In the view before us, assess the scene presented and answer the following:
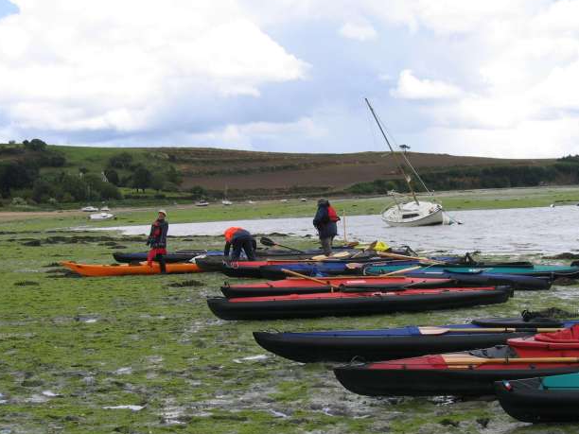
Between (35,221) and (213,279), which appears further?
(35,221)

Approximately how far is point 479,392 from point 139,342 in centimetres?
594

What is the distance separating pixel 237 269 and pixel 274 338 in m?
9.85

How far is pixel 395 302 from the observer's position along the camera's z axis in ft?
49.6

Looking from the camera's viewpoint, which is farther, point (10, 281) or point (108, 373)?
point (10, 281)

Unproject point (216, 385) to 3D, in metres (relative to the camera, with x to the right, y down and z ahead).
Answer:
(-0.91, 2.09, 10.23)

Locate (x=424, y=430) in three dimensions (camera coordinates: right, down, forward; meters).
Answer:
(1.36, 2.16, 8.32)

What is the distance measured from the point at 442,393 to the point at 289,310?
233 inches

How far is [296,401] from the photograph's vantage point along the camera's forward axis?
948cm

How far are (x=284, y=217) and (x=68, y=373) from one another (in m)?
54.0

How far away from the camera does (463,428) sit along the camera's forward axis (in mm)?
8335

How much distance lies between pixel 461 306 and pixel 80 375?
7695 millimetres

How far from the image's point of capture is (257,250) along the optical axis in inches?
983

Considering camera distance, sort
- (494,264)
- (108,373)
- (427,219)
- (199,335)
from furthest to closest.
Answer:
(427,219)
(494,264)
(199,335)
(108,373)

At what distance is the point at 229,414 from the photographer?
29.4 ft

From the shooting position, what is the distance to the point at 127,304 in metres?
17.5

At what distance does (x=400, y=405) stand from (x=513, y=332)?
92.3 inches

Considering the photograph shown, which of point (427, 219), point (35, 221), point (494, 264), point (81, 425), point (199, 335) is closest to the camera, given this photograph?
point (81, 425)

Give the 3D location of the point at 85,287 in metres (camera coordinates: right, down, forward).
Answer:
(-5.09, 1.77, 20.60)

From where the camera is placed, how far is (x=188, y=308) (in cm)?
1674

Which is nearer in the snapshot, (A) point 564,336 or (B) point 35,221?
(A) point 564,336

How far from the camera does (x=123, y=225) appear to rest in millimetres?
63029

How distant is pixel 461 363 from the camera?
29.6 ft
